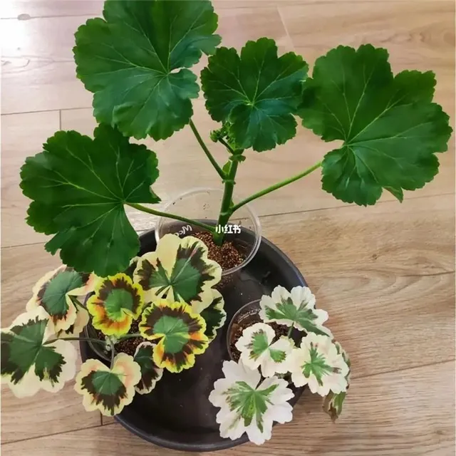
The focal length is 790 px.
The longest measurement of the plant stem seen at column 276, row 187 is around 7.6 centimeters.
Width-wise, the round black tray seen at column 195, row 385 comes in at 19.6 centimeters.
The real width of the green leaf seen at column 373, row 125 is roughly 11.1 centimeters.
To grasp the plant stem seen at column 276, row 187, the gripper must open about 0.4 centimeters.
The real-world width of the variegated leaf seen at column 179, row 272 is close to 6.4 centimeters.
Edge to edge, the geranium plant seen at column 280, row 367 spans 11.7 centimeters.
